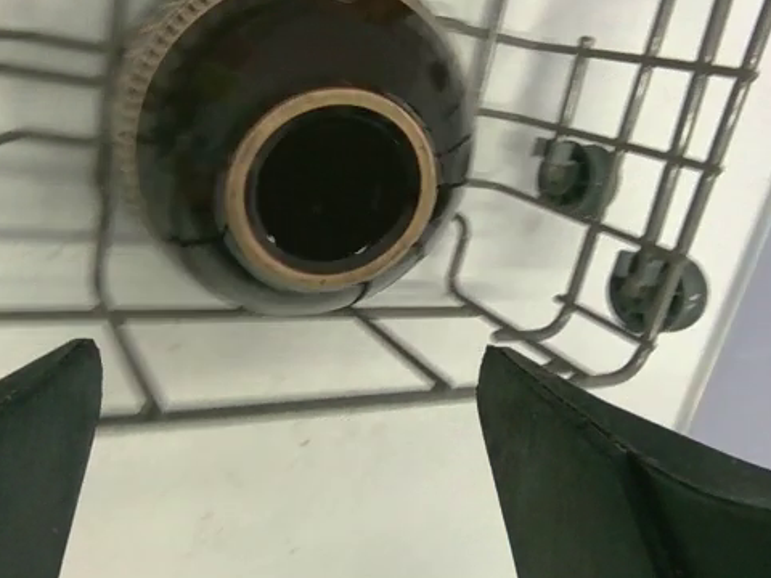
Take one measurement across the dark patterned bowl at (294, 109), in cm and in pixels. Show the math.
True size ≈ 9.8 cm
Opposite edges: (168, 246), (422, 5)
Apparent size = √((422 − 168)² + (246 − 5)²) = 350 px
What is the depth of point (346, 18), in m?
0.181
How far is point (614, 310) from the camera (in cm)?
24.9
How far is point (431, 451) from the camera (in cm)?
34.6
